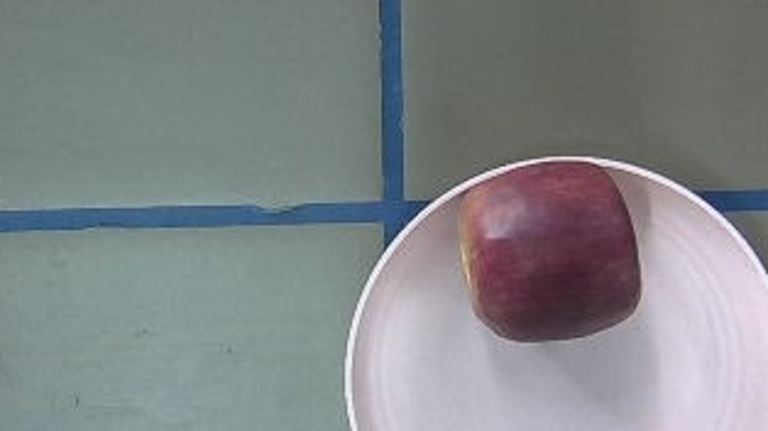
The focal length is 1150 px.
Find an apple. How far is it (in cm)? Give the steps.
Location: (553, 253)
Endpoints: (460, 263), (637, 239)
Span in pixels = √((637 − 460)² + (263 − 239)²) = 179 px
Physical span ≈ 7.2 cm
Distance from the camera = focal length × physical span ÷ span in pixels = 1150 × 7.2 ÷ 179 = 46.3 cm
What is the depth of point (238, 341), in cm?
53.7
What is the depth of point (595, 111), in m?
0.526
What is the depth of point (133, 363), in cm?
53.8
